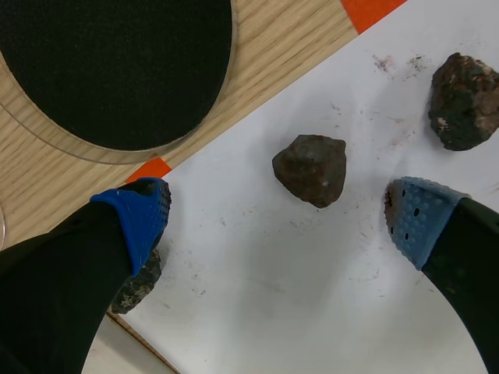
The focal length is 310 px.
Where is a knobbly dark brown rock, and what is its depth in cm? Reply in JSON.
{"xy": [310, 167], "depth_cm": 9.5}
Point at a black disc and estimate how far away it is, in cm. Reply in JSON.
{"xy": [127, 74], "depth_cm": 10.5}
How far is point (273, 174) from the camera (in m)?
0.12
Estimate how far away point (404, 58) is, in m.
0.10
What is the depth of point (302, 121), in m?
0.11
